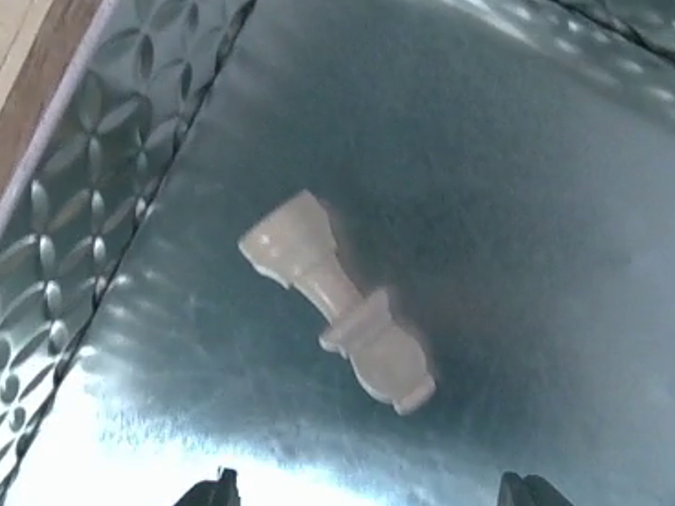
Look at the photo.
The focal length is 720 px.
the surface at (188, 127) → the surface at (162, 424) length = 0.058 m
3D distance between the surface at (351, 404) and the surface at (382, 283) = 0.024 m
Euclidean the surface at (145, 468)–the surface at (626, 380) = 0.094 m
depth reading for the surface at (626, 380) = 0.130 m
nearest to cam (the surface at (672, 10)|the surface at (162, 424)) = The surface at (672, 10)
the surface at (382, 283) distance from lens = 0.135 m
the surface at (351, 404) depth from viewpoint = 0.136 m
lens-to-surface at (145, 468) distance = 0.142 m
